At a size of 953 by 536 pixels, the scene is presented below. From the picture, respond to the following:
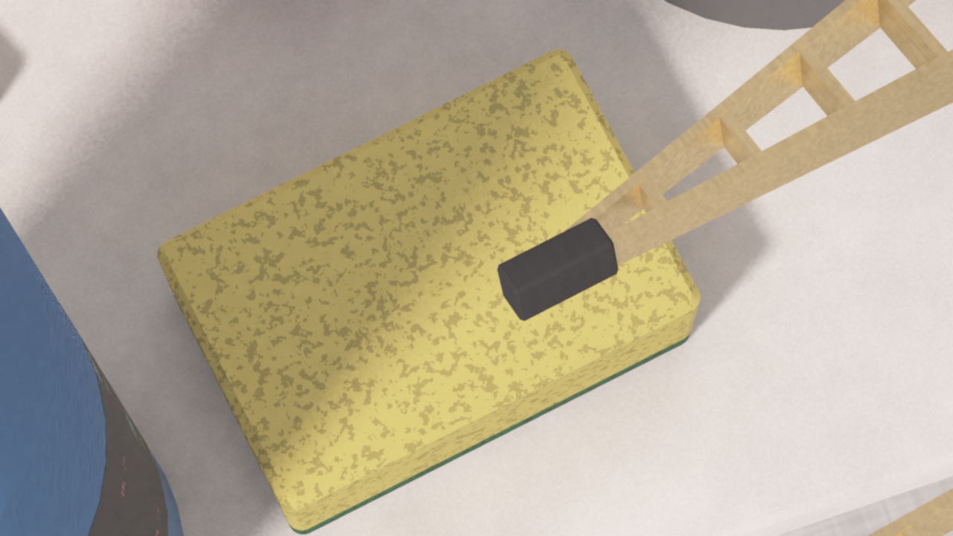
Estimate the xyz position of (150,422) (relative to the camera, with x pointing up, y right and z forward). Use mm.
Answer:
(-36, -75, 739)

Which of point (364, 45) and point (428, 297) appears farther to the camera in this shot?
point (364, 45)

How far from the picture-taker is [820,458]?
0.737m

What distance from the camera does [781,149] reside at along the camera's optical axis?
1.528 ft

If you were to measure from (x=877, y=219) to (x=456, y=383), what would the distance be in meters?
0.116

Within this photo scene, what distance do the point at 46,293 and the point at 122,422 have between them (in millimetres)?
102

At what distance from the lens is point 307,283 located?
70.5 centimetres

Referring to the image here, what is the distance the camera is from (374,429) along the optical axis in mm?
697

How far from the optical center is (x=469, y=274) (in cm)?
70.5

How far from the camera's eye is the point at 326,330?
2.304 ft

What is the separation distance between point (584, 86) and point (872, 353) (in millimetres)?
94

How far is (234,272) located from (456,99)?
6.3 cm

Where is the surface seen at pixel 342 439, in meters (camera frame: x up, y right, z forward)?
(-0.037, -0.029, 0.697)

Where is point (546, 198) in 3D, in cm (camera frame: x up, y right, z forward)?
(1.5, 1.6, 70.9)

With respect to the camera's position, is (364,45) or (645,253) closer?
(645,253)

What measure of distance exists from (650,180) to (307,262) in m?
0.247

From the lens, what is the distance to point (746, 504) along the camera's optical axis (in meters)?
0.734

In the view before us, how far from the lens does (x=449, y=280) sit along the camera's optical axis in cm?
70.5

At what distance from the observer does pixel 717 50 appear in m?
0.759

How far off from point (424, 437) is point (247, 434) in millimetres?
39
